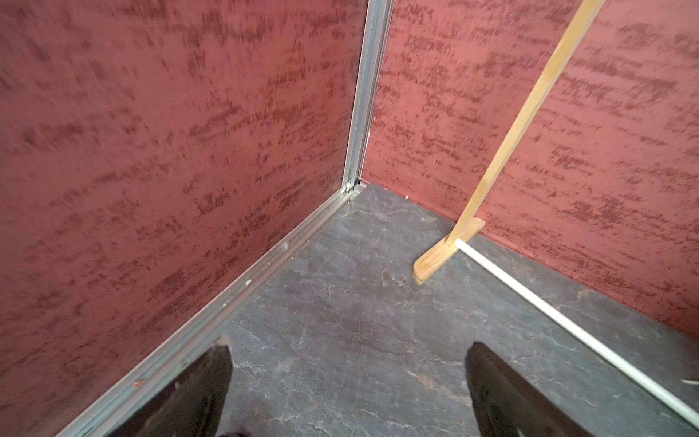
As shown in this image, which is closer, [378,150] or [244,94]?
[244,94]

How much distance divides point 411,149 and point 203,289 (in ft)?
1.430

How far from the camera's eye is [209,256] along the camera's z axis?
0.324 m

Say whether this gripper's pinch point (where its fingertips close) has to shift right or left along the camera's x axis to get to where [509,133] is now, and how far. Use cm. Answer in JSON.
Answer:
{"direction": "right", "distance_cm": 20.8}

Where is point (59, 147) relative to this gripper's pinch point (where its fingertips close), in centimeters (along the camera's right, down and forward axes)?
(-19.2, -9.4, 6.8)

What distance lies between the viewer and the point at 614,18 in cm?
29.3

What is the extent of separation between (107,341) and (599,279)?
72.5cm

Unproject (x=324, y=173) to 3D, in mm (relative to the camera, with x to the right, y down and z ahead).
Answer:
(-46, -83, 505)

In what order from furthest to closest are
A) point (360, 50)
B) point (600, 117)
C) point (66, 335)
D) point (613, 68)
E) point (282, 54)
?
point (360, 50) → point (600, 117) → point (613, 68) → point (282, 54) → point (66, 335)

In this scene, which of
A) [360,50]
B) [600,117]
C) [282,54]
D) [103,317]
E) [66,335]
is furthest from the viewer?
[360,50]

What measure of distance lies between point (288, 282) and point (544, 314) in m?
0.391

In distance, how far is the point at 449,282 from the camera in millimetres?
391

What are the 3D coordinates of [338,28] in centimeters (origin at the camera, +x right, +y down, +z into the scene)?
(-1.2, -25.7, 35.8)

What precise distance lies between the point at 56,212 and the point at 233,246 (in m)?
0.191

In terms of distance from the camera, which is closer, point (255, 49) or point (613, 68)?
point (255, 49)

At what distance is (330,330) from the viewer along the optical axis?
31.2 cm

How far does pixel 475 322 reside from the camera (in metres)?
0.349

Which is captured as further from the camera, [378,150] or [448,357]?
[378,150]

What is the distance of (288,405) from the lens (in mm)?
251

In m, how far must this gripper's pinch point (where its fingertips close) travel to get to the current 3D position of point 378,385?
0.224

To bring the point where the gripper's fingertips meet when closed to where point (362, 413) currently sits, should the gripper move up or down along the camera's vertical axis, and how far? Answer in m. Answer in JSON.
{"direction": "down", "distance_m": 0.141}

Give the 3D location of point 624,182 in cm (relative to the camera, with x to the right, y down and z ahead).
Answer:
(40.9, -4.7, 36.0)

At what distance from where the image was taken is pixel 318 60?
35.0 centimetres

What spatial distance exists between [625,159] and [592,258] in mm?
171

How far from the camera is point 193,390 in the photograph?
0.074 metres

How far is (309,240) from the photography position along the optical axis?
423mm

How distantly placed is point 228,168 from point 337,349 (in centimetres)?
24.1
